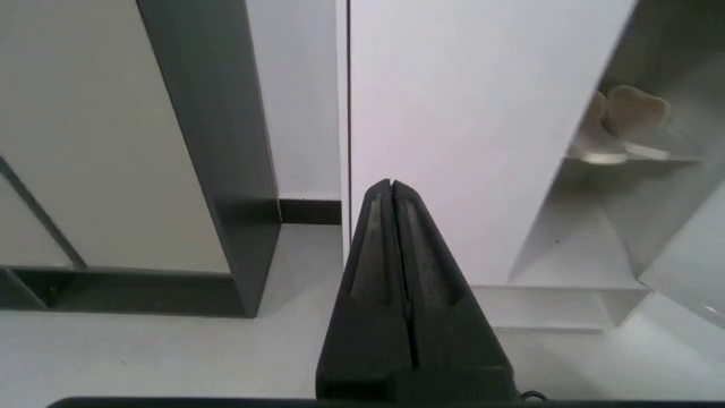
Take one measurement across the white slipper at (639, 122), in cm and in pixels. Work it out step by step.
Physical size ≈ 8.2 cm
Opposite edges: (608, 122), (665, 122)
Size in pixels = 665 − 608 = 57 px
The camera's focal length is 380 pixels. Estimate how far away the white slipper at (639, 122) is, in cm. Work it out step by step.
Depth = focal length × physical size / size in pixels = 380 × 8.2 / 57 = 54.7 cm
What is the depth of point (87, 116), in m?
0.41
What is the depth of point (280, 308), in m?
0.74
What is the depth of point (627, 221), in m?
0.66
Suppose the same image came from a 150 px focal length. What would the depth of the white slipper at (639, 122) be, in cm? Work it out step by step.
Depth = focal length × physical size / size in pixels = 150 × 8.2 / 57 = 21.6 cm
